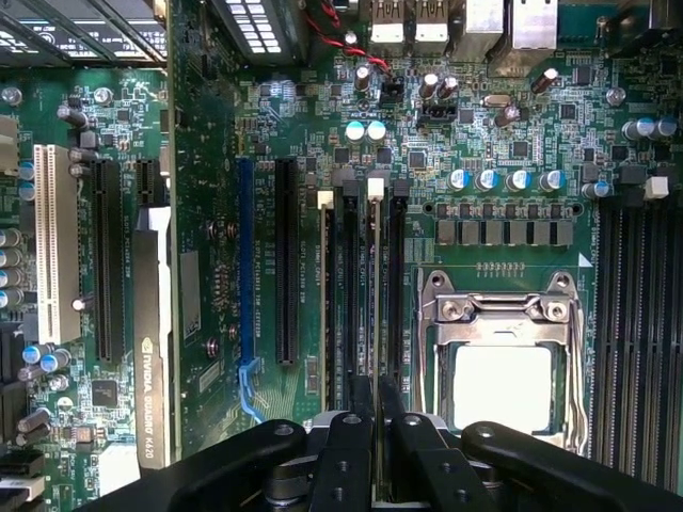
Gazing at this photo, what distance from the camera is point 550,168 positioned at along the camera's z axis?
18.6 centimetres

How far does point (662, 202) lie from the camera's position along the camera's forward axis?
0.176 metres

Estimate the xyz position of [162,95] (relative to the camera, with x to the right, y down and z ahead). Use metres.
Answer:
(-0.081, -0.075, 0.189)

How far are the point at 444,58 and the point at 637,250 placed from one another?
12.1cm

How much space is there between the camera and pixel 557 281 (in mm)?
188

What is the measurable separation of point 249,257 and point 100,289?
2.66 inches

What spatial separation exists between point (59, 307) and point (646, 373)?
261 millimetres

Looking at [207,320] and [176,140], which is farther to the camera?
[207,320]

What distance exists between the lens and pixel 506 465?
9.3 cm

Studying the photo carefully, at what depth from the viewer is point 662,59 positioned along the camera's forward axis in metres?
0.184

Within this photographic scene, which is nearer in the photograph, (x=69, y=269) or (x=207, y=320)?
(x=207, y=320)

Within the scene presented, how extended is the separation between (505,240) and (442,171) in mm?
41

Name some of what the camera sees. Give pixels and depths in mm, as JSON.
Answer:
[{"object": "big board", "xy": [513, 140], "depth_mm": 186}]

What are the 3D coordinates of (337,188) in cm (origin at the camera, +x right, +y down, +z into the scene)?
(-0.1, -3.2, 18.5)

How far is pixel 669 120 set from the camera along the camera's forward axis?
0.579ft

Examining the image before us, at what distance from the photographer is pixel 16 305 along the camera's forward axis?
192 mm

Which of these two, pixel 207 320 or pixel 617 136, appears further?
pixel 617 136

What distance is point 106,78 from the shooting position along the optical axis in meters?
0.189
